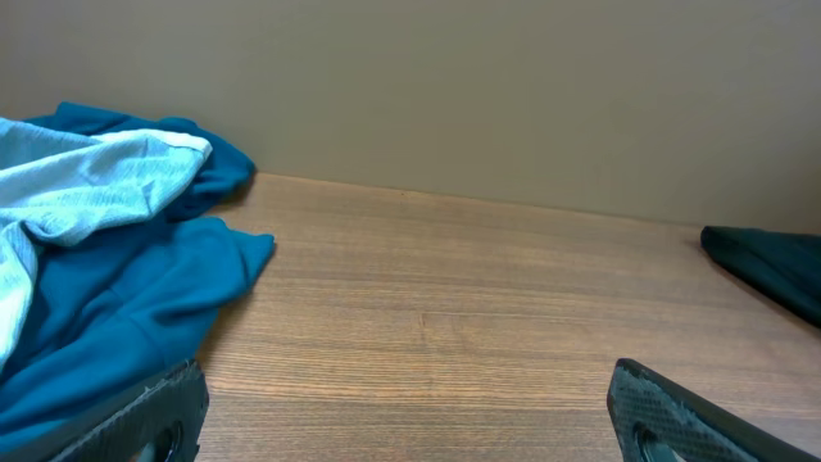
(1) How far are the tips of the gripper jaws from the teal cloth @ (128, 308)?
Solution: 27.0 centimeters.
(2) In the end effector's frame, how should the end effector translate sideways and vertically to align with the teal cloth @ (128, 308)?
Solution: Left: 19.3 centimeters / down: 10.0 centimeters.
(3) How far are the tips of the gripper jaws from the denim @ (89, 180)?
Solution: 42.7 centimeters.
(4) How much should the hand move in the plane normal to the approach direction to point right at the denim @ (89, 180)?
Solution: Left: 30.2 centimeters / down: 5.4 centimeters.
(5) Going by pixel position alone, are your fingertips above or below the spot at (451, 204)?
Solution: Below.
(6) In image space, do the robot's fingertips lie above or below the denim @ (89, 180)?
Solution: Below.
